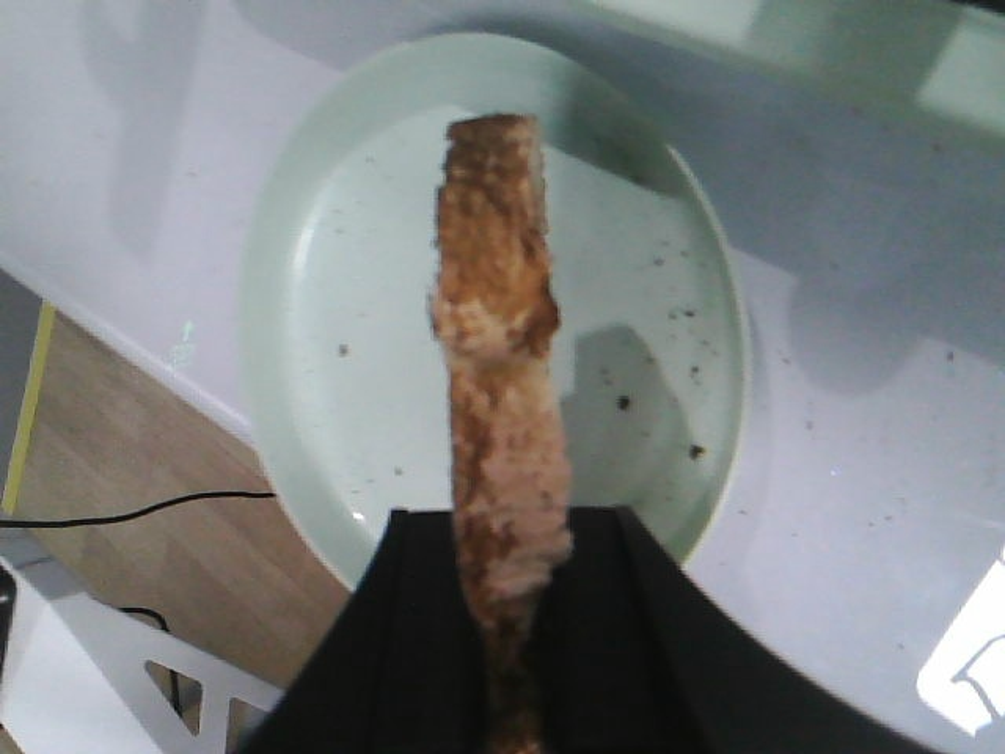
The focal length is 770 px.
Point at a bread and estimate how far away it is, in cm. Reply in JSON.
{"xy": [493, 305], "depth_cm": 9.8}
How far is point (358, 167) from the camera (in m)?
0.271
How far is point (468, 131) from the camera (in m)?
0.113
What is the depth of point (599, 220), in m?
0.226
